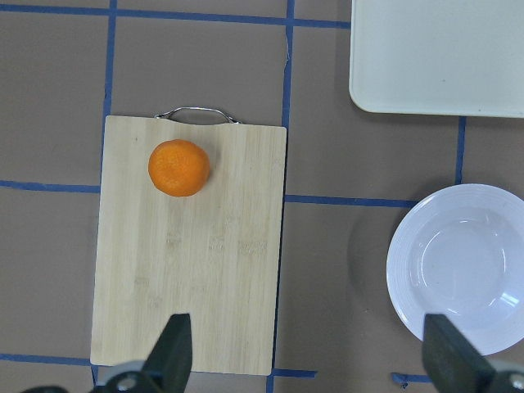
the orange physical width: 73 mm
the orange distance from lens: 442 mm
